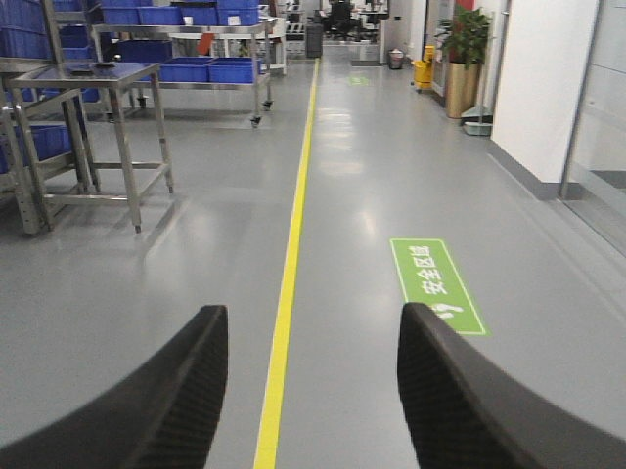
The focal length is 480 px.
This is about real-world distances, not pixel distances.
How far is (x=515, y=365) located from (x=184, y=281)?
133.6 centimetres

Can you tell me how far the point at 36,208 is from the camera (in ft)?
8.335

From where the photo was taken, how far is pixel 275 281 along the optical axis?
2.095 meters

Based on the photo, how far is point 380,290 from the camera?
6.691ft

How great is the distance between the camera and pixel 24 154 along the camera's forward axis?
241.3cm

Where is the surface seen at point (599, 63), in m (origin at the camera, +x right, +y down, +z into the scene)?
(1.518, -0.826, 2.576)

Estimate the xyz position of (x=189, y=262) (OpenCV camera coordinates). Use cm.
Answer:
(-57.1, 20.0, 225.0)

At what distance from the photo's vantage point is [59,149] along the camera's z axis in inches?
112.77

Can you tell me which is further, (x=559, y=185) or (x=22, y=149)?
(x=559, y=185)

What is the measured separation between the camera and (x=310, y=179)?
328.9 centimetres

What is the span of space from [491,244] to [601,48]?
1.207 m

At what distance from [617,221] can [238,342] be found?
1.964 m

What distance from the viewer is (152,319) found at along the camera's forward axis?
1.855 metres

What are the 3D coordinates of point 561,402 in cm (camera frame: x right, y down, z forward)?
(76.3, 55.9, 149.0)

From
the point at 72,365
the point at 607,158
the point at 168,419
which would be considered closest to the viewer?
the point at 168,419

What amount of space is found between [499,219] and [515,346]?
1.145m

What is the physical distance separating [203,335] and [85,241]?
2.585 m

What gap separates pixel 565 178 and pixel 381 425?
2.180m

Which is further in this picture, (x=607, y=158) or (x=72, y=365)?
(x=607, y=158)

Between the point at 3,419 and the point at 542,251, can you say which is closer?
the point at 3,419

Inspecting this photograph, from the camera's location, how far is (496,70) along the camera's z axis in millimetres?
4341

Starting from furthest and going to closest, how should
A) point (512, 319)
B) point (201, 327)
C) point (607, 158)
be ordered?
point (607, 158)
point (512, 319)
point (201, 327)

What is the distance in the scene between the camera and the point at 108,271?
2176 mm
